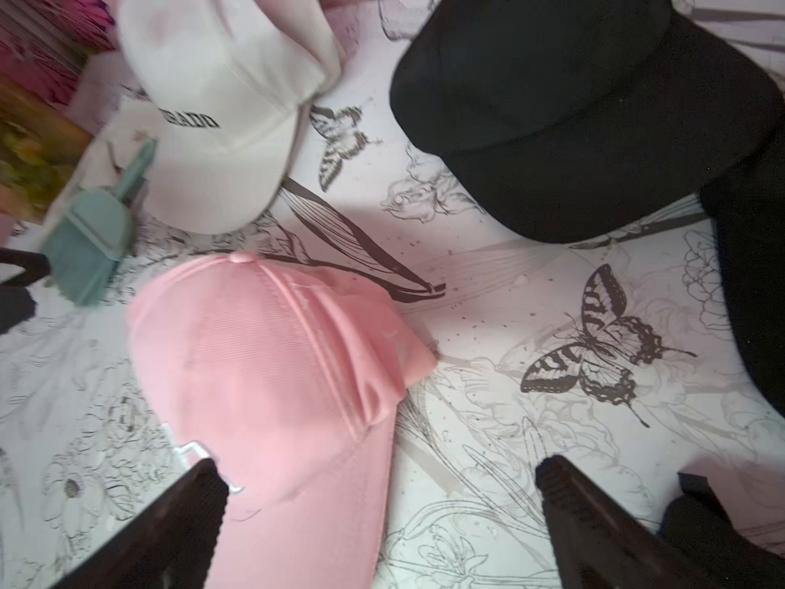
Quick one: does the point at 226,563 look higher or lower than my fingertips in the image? lower
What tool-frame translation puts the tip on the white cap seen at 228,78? 12.1 cm left, 11.0 cm up, 23.8 cm forward
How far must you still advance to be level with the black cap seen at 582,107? 17.5 cm
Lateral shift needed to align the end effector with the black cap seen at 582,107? 12.7 cm right
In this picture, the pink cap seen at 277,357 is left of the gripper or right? left
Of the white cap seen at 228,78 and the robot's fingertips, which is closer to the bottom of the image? the robot's fingertips
